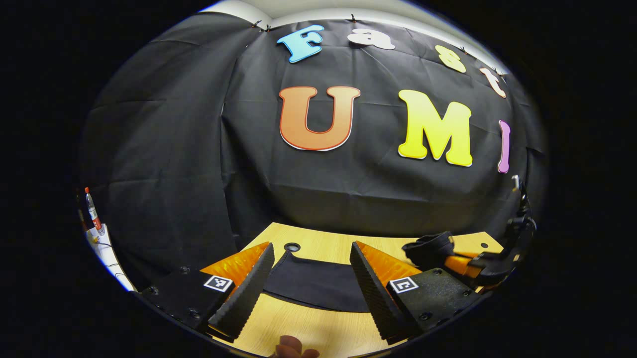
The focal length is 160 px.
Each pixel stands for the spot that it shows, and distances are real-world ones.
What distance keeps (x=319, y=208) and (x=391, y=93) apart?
561mm

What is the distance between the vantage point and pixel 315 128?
0.522m

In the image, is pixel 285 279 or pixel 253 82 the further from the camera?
pixel 253 82

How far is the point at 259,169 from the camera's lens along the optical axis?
0.583 m

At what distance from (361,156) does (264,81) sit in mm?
512

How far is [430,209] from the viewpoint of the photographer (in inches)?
20.68

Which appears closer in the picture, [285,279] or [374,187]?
[285,279]

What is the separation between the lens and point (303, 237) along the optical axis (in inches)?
22.86

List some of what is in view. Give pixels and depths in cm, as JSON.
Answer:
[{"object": "jeans", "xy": [313, 281], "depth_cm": 33.5}]

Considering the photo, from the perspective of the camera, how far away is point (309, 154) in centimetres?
54.8

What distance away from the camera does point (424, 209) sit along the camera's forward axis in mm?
529

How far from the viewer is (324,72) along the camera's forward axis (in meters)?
0.461

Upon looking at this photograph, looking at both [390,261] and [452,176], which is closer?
[390,261]

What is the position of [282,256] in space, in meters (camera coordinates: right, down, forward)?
(-0.111, 0.255, 0.429)

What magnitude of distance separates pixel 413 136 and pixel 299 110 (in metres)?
0.413

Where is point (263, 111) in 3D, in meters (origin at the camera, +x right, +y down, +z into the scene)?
(-0.209, -0.307, 0.521)

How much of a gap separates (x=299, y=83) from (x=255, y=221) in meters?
0.680

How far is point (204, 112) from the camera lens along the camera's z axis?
0.423 m
